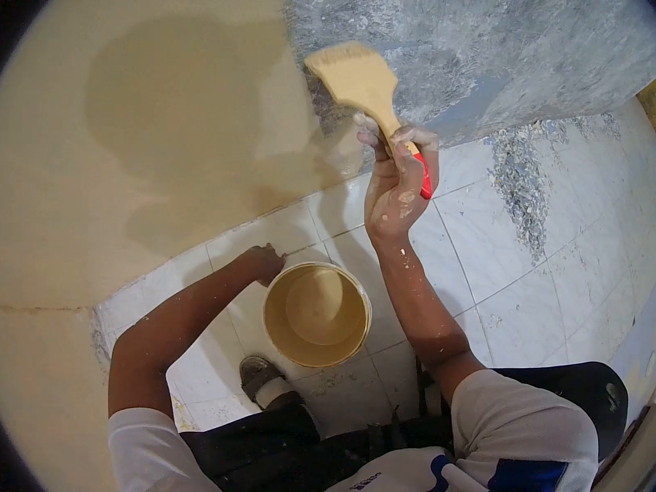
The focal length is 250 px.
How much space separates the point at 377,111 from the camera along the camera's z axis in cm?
21.8

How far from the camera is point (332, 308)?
54.7 centimetres

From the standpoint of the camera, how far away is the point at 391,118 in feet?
0.713

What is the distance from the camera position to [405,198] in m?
0.216

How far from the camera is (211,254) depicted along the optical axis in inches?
24.96

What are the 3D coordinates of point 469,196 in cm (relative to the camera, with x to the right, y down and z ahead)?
(37.7, -13.4, 59.2)

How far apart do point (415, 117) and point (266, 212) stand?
1.366 feet

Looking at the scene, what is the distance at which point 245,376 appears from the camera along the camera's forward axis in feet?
1.838

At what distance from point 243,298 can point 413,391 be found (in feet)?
1.594

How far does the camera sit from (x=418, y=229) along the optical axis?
595 mm

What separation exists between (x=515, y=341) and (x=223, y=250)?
0.839 m

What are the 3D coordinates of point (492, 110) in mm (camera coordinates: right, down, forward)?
(394, -336, 455)

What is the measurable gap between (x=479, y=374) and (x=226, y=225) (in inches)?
24.84

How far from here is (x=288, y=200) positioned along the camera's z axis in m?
0.616

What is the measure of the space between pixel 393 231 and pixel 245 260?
0.936 feet

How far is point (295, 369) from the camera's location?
1.857ft

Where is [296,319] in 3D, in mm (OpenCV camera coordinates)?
(-72, 166, 554)
